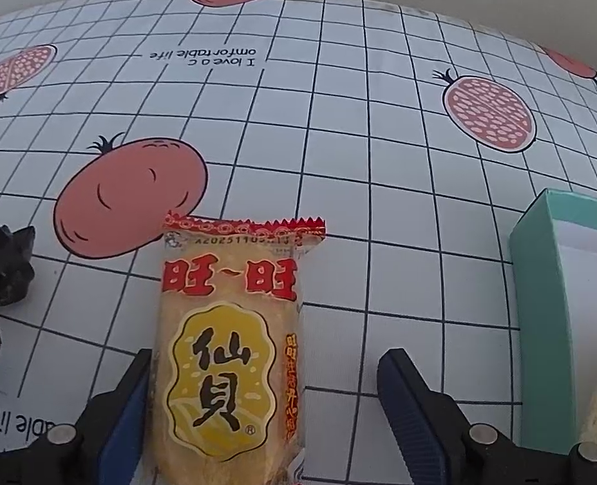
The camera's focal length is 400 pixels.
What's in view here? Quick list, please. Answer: Wrapped snack, teal-edged box, black object, patterned tablecloth, gripper fingers
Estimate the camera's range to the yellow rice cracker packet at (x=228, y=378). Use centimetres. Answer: 9.7 centimetres
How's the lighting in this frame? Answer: It's fairly dim and flat, but bright enough to make everything out.
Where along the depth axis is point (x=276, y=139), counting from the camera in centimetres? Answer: 17.8 centimetres
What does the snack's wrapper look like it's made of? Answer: It looks like thin, clear plastic film with printing on it.
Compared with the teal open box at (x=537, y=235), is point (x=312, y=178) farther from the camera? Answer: Yes
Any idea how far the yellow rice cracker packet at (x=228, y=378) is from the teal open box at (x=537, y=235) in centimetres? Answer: 11.9 centimetres
